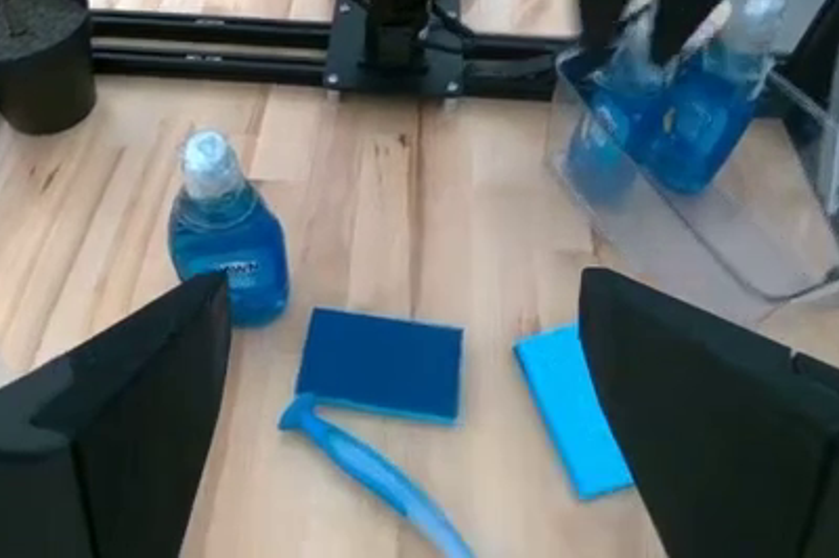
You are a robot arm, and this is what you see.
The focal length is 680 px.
**Question:** With x growing to the right, is centre_x minus the soap bottle located at [617, 129]'s x less than zero?
**Answer:** Yes

**Question:** Of the two sideways gaps around the soap bottle located at [617, 129], is the gap to the left border the larger one?
**Answer:** Yes

